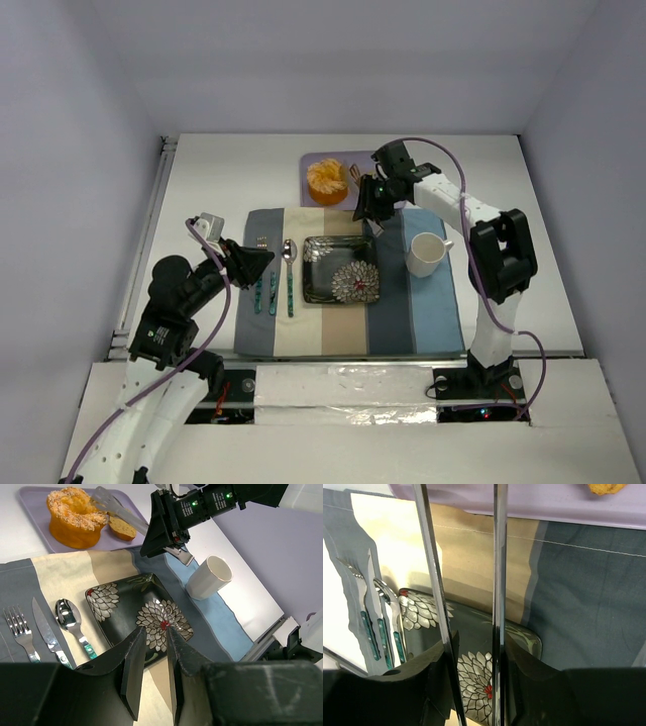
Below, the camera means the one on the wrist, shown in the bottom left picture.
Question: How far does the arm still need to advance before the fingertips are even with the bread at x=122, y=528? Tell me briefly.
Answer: The bread at x=122, y=528: 16.1 inches.

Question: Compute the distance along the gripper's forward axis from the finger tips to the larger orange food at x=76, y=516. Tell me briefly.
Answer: 12.3 inches or so.

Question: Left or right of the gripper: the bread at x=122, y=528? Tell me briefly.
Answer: Left, judging by the image.

